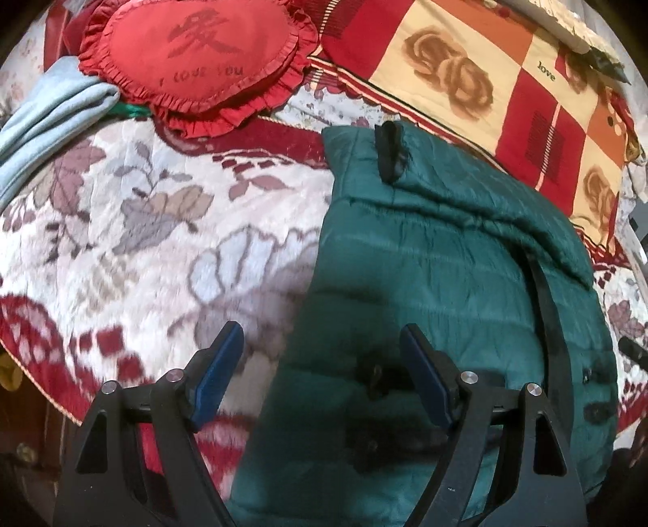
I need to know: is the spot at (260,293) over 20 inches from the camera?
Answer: no
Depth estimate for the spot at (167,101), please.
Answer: Estimated at 10.3 inches.
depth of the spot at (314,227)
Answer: About 8.6 inches from the camera.
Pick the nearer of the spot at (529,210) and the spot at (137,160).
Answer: Pretty sure it's the spot at (529,210).
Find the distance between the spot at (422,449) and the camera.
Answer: Its depth is about 4.1 inches.
